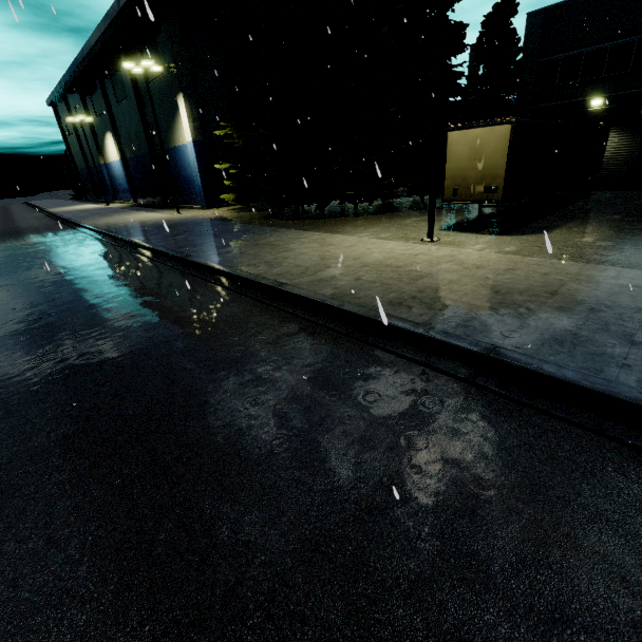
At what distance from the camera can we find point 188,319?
7.30m

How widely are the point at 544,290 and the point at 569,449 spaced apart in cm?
403

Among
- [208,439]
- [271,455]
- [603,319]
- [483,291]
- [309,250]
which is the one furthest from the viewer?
[309,250]

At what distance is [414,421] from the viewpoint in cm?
391

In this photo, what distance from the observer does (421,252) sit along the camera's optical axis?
384 inches

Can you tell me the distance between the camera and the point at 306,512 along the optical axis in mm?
3006

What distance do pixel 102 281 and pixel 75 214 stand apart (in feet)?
92.6

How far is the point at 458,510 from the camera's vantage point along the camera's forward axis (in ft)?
9.50

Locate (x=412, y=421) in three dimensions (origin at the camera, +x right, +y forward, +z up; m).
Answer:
(1.07, 3.91, -1.17)

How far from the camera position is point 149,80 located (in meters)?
29.9

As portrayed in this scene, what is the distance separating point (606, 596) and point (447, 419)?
184cm

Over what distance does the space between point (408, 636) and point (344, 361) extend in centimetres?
336

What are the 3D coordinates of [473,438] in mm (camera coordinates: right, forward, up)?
(1640, 3602, -1265)

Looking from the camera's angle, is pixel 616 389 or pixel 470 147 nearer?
pixel 616 389

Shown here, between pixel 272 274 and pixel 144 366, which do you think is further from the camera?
pixel 272 274

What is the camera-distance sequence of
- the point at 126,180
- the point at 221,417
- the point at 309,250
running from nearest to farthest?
the point at 221,417 → the point at 309,250 → the point at 126,180

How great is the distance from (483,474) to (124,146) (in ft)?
162

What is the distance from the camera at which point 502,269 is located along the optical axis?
7794 mm

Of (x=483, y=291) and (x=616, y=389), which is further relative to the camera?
(x=483, y=291)

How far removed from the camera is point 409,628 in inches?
86.8

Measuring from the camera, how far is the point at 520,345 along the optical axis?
471 cm

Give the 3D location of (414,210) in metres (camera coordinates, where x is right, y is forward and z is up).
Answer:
(5.28, 18.86, 6.20)

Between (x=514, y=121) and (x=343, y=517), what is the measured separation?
12.1 m
